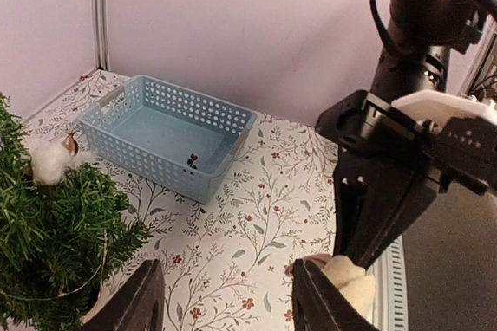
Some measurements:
Project the fingertip-to-white fluffy ornament at <48, 159> vector onto the approach axis: how long is it?
[1] 28 mm
[2] 56 mm
[3] 110 mm
3
Tell me which way, left or right, the TCP should go for the white fluffy ornament at <48, 159>.
[1] right
[2] left
2
What's the sideways correction so the jaws line up with the tree at <26, 241>?
[1] 128 mm to the right
[2] 128 mm to the left
2
